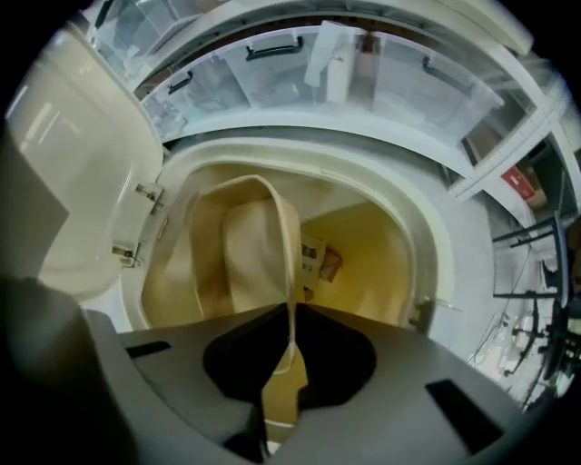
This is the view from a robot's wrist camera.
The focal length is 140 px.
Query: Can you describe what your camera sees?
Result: A gripper with black fingertips holds a tan, flexible-looking item over an open cream-coloured container with a raised lid, with plastic boxes on a white shelf behind it.
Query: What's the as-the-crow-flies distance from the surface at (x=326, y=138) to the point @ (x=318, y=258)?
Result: Close to 57 cm.
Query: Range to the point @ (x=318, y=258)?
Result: Depth: 33 cm.
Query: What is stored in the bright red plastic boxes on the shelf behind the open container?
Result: The plastic boxes on that shelf are clear or whitish rather than bright red, and their contents are hard to make out.
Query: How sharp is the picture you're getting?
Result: It's rather soft and hazy, with fine details smeared and the corners darkened by the wide-angle lens.
